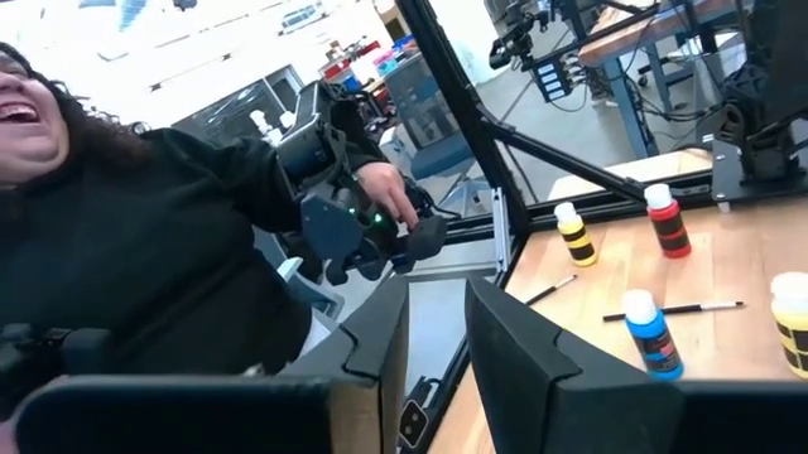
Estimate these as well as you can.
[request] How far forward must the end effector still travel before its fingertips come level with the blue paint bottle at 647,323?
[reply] 23.2 centimeters
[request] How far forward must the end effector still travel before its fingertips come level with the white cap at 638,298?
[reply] 24.3 centimeters
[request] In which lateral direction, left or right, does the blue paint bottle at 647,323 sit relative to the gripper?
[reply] right
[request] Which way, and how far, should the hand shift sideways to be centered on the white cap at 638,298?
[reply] 21.4 centimeters to the right
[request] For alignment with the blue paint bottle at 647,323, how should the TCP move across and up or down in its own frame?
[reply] 22.1 centimeters to the right, 16.8 centimeters down
